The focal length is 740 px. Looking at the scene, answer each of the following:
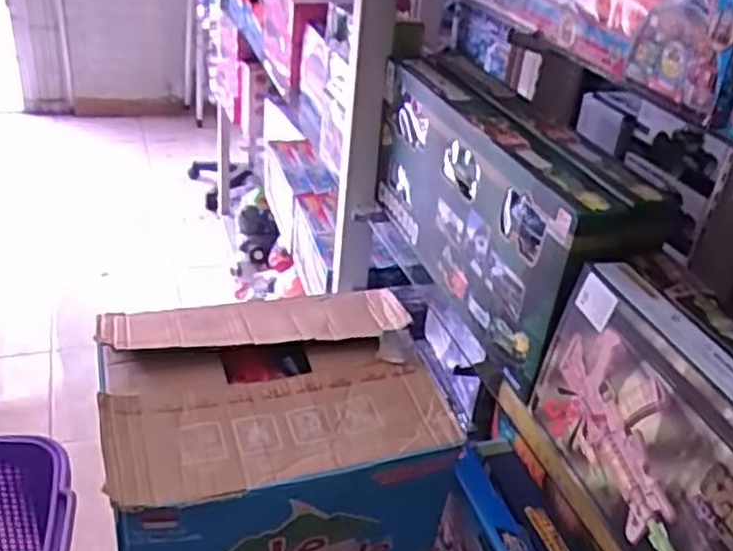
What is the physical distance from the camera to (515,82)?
3.966ft

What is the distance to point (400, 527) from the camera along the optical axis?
0.90 metres

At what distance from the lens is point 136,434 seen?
76.9 cm

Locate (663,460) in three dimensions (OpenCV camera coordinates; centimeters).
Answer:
(25.5, 15.9, 63.3)

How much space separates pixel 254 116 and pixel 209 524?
5.374 ft

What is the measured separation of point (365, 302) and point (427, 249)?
0.15m

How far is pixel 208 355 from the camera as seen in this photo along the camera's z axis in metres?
0.88

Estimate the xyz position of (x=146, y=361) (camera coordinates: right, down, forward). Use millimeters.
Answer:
(-263, 103, 882)

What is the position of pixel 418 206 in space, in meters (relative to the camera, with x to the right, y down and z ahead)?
(0.077, -0.102, 1.089)

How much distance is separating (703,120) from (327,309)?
560 millimetres

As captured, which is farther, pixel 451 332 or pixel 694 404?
pixel 451 332

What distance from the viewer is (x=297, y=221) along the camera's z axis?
160.0cm

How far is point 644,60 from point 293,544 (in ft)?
1.99

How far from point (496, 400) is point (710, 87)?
1.911 ft

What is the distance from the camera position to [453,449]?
0.84 m

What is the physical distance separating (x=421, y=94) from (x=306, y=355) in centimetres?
44.8

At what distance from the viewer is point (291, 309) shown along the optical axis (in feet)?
3.31

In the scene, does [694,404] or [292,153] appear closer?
[694,404]

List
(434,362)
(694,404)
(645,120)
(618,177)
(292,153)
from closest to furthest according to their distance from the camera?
(694,404) → (618,177) → (645,120) → (434,362) → (292,153)

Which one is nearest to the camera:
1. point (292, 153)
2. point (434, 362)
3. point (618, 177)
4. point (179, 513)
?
point (179, 513)

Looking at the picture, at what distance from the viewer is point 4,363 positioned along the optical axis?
2.38 m

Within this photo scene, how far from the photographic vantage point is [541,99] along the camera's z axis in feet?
4.04

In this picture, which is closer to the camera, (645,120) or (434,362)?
(645,120)
